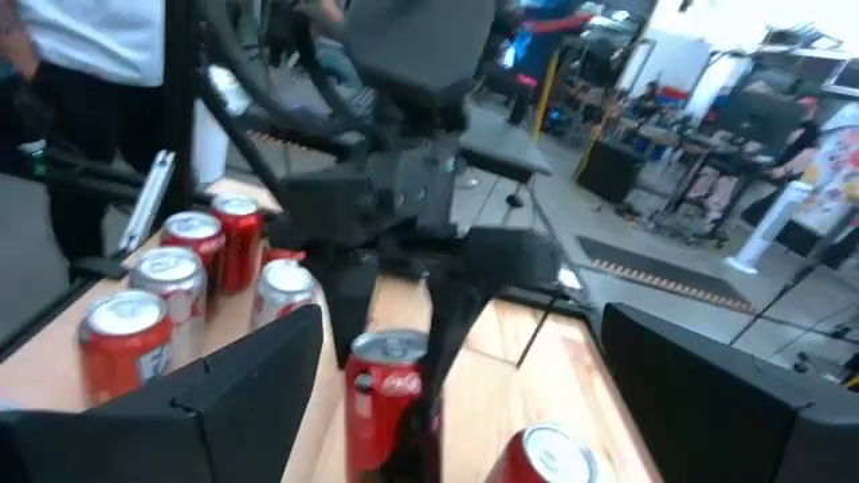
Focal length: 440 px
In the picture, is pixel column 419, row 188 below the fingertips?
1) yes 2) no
2
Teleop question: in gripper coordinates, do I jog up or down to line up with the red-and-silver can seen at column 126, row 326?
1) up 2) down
2
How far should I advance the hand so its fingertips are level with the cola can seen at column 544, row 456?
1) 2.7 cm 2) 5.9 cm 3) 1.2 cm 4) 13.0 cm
4
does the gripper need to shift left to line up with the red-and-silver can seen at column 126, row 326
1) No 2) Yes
2
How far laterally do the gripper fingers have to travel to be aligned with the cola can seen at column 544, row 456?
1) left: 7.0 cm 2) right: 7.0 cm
2
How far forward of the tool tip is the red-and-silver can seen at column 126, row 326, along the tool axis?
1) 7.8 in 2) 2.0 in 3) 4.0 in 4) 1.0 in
1
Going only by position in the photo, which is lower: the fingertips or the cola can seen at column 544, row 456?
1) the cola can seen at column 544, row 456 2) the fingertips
1
